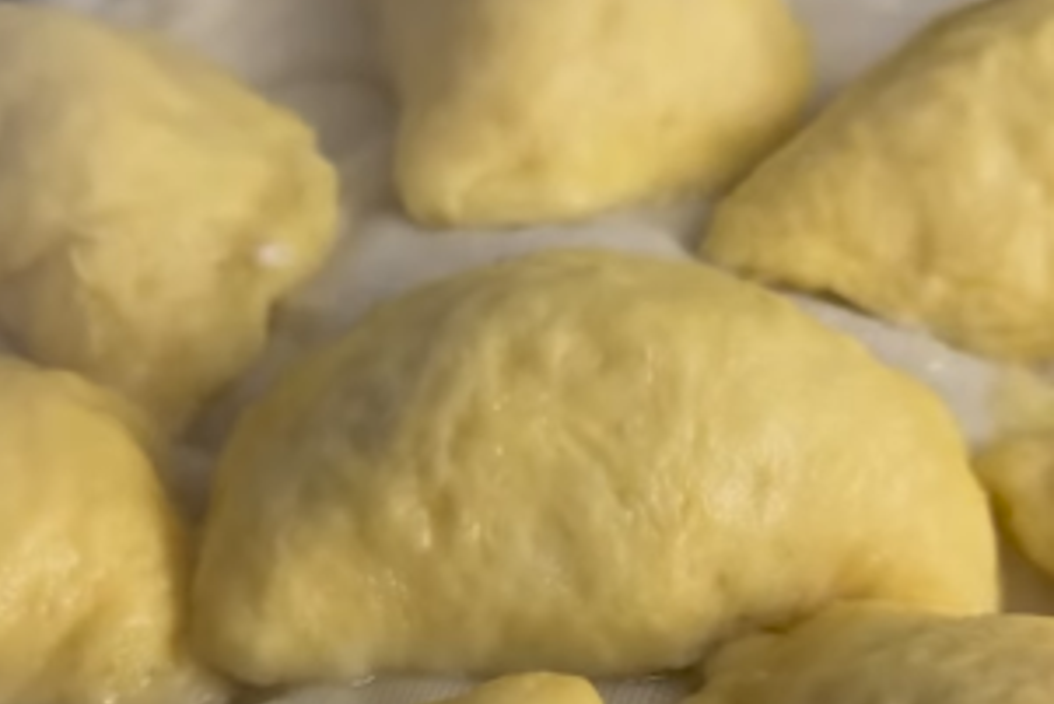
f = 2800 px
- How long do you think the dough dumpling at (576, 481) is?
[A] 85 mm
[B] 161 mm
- [A]
